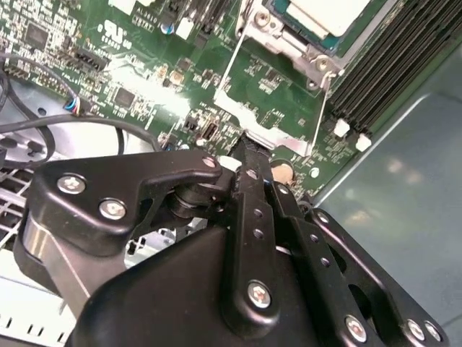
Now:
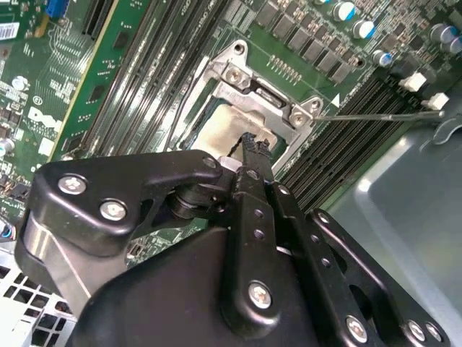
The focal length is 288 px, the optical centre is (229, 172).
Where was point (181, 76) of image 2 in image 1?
out of view
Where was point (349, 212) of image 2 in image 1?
[456, 75]
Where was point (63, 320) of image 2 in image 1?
hidden
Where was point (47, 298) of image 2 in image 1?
hidden
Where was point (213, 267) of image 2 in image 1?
on the gripper
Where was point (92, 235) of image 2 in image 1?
on the gripper
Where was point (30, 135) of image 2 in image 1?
out of view
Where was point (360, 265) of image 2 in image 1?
on the gripper
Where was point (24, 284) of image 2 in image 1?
hidden
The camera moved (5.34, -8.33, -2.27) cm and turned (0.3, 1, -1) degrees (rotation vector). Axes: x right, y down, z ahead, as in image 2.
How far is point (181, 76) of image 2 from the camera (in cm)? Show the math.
Match in image 1: out of view, so can't triangulate
Estimated depth ≈ 16.0 cm
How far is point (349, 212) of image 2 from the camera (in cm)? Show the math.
Match in image 1: (456, 75)
Lens distortion: small
Without the rotation = (456, 75) rotated by (-0.3, -1, 1) degrees = (449, 82)
Shift in y = 82 − 212 = -130 px
Pixels from centre = 82 − 172 = -90 px
Depth = (focal length × move down − pixels from centre × move ahead) ÷ shift = (288 × (-8.33) − (-90) × (-2.27)) ÷ (-130) = (-2399.04 − 204.3) ÷ (-130) = -2603.34 ÷ (-130) = 20.0 cm
